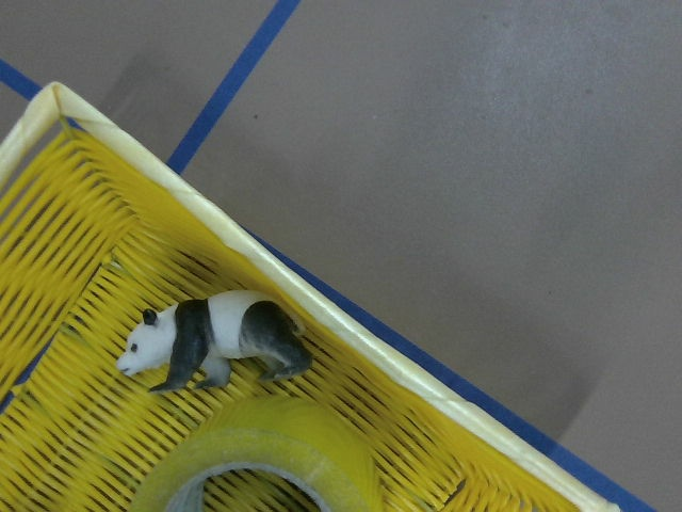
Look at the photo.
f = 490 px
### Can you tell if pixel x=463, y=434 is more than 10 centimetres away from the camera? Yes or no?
yes

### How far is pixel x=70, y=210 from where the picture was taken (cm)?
About 22.5 centimetres from the camera.

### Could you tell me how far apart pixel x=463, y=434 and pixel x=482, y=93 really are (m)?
The distance is about 0.171 metres.

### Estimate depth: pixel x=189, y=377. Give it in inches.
8.7 inches, roughly.

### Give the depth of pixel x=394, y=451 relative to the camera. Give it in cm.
Its depth is about 25.2 centimetres.

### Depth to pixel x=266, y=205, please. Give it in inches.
I'd say 10.3 inches.

